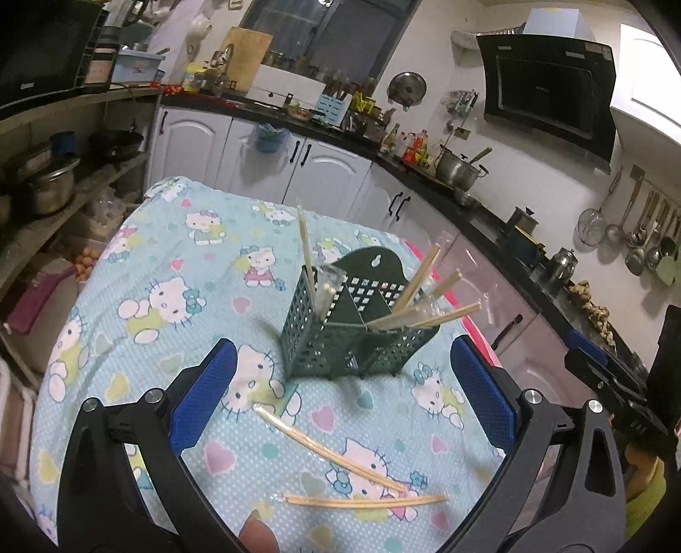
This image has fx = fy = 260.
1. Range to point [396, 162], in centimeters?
142.2 cm or so.
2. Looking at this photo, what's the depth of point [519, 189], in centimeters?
Depth: 110.6 cm.
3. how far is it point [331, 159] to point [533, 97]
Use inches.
The distance is about 47.0 in.
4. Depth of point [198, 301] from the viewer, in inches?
Estimated at 12.9 in.
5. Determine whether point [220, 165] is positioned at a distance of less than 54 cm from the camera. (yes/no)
no
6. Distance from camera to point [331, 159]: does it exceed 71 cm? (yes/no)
yes
